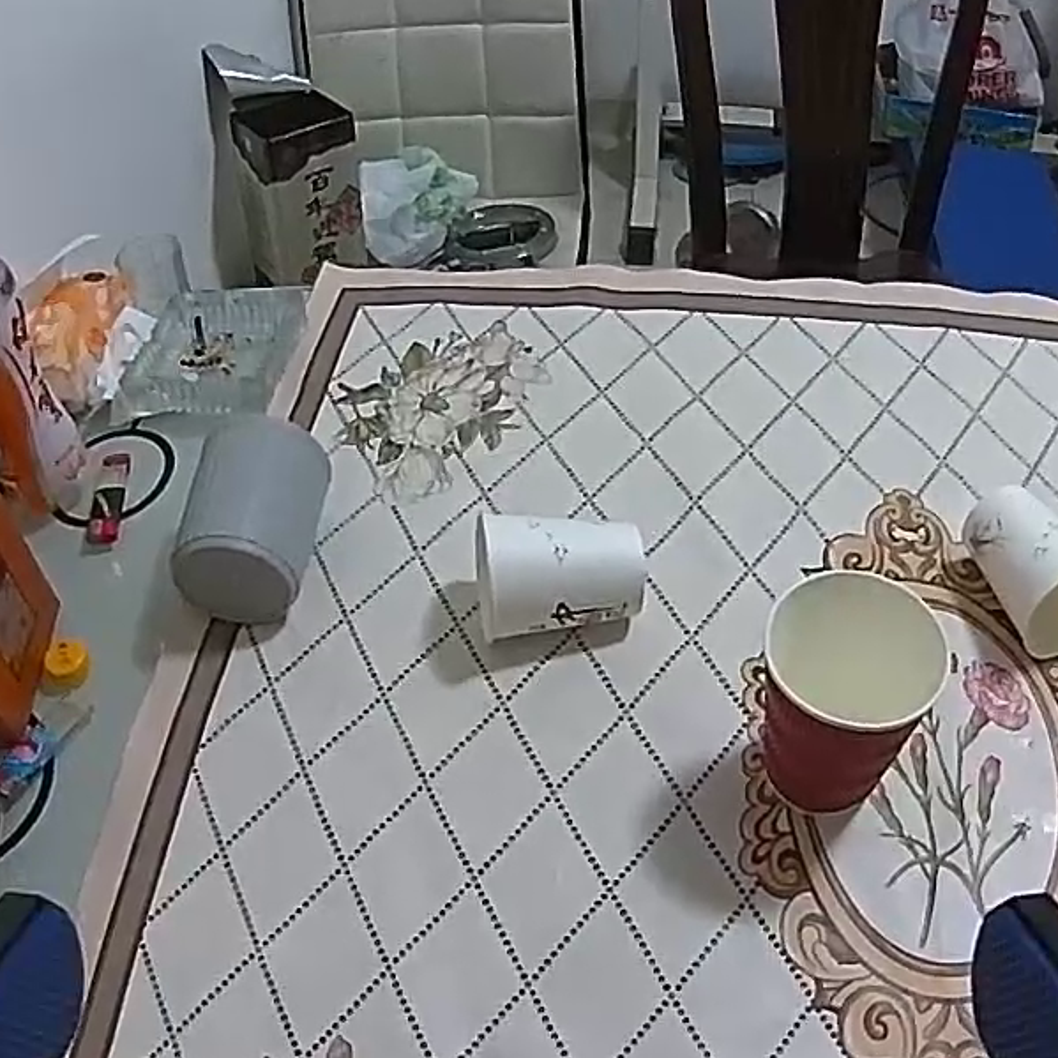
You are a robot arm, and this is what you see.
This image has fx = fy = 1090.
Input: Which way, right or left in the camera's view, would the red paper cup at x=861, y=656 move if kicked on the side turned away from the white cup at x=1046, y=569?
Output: Right
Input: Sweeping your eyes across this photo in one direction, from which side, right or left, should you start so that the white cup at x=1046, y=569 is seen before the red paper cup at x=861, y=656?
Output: Right
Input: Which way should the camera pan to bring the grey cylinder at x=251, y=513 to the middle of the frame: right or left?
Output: Left
